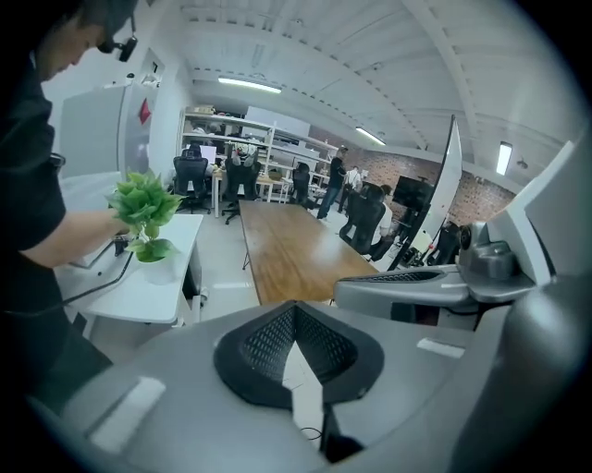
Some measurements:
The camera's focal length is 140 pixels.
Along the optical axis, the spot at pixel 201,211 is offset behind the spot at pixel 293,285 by 181 centimeters.
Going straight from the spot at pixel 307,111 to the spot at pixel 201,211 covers 362 centimeters.
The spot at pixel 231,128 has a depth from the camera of 246 centimeters.
